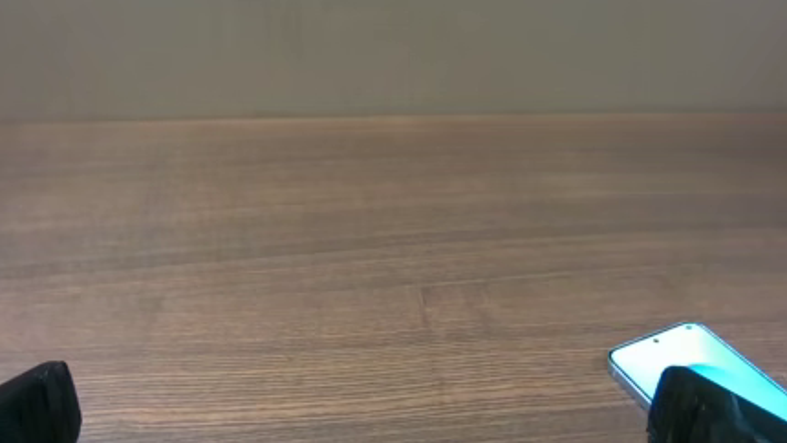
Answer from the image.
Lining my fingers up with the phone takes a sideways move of 17.5 centimetres to the right.
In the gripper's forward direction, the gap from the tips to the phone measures 18.8 centimetres.
